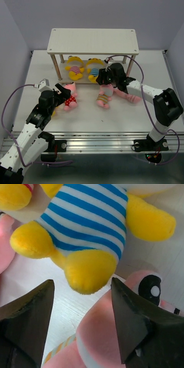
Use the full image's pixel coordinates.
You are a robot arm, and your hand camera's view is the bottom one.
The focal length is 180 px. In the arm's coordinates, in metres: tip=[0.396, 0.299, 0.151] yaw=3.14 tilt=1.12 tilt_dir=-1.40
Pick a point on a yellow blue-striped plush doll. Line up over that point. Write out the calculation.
Yellow blue-striped plush doll: at (88, 212)
Spot straight below the gripper: (82, 283)
Error right in the image: about 0.014 m
Error up in the image: about 0.049 m
Image right, in the arm's axes = (cos(yaw), sin(yaw)) = (cos(3.14), sin(3.14)) = (-1.000, 0.002)
Image up, in the arm's axes = (-sin(yaw), cos(yaw)) = (-0.002, -1.000)
Move = error right * image right + error up * image up = 0.014 * (-1.000, 0.002) + 0.049 * (-0.002, -1.000) = (-0.014, -0.049) m
New position = tip + move = (0.396, 0.299) + (-0.014, -0.049) = (0.382, 0.250) m
Length of the move = sqrt((-0.014)^2 + (-0.049)^2) = 0.051 m
Lined up before moving (within 0.02 m)? 0.051 >= 0.02, so no
